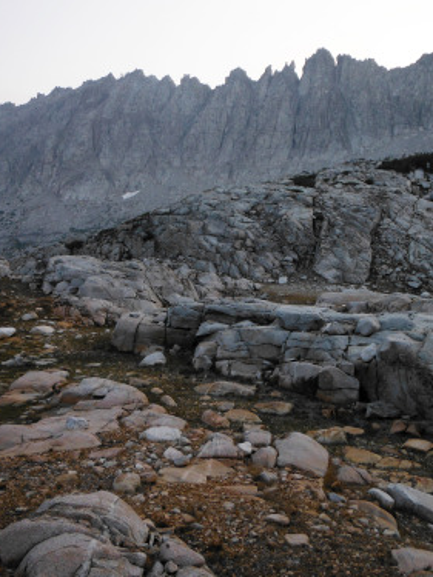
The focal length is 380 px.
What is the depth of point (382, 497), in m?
4.988
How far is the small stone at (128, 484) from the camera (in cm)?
471.9
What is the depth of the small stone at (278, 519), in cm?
428.1
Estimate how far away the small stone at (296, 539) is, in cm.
399.8
